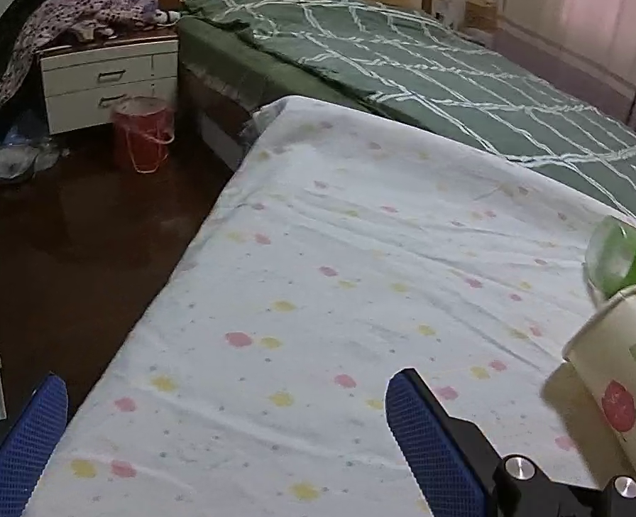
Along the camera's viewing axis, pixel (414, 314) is 8.7 inches out.
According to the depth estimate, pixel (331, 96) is 43.2 inches from the camera.
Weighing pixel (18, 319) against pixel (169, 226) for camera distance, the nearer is pixel (18, 319).
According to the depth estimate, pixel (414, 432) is 3.9 inches from the camera.
